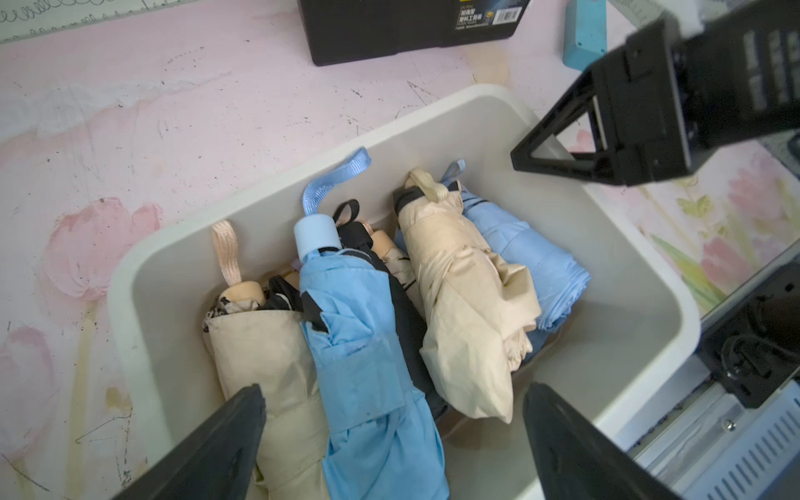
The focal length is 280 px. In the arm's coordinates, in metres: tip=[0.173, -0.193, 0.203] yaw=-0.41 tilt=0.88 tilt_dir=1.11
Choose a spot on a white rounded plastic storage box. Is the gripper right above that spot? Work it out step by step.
White rounded plastic storage box: pixel (142, 276)
Spot straight below the gripper: (389, 392)
Error right in the image ≈ -0.138 m
Error up in the image ≈ 0.056 m
Image right, in the arm's axes = (cos(yaw), sin(yaw)) = (cos(-0.41), sin(-0.41)) = (0.917, -0.399)
Image up, in the arm's axes = (-sin(yaw), cos(yaw)) = (0.399, 0.917)
Move = error right * image right + error up * image up = -0.138 * (0.917, -0.399) + 0.056 * (0.399, 0.917) = (-0.104, 0.106) m
Goal = tip + move = (0.173, -0.193) + (-0.104, 0.106) = (0.069, -0.087) m
Distance to move = sqrt((-0.104)^2 + 0.106^2) = 0.148 m
Lined up (within 0.02 m)? 0.148 >= 0.02, so no
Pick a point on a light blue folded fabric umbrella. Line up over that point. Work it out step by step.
Light blue folded fabric umbrella: pixel (354, 346)
Spot straight below the gripper: (389, 392)
Error right in the image ≈ -0.018 m
Error up in the image ≈ 0.022 m
Image right, in the arm's axes = (cos(yaw), sin(yaw)) = (cos(-0.41), sin(-0.41)) = (0.917, -0.399)
Image up, in the arm's axes = (-sin(yaw), cos(yaw)) = (0.399, 0.917)
Move = error right * image right + error up * image up = -0.018 * (0.917, -0.399) + 0.022 * (0.399, 0.917) = (-0.008, 0.027) m
Goal = tip + move = (0.173, -0.193) + (-0.008, 0.027) = (0.165, -0.166) m
Distance to move = sqrt((-0.008)^2 + 0.027^2) = 0.028 m
Lined up already (within 0.02 m)? 0.028 >= 0.02, so no
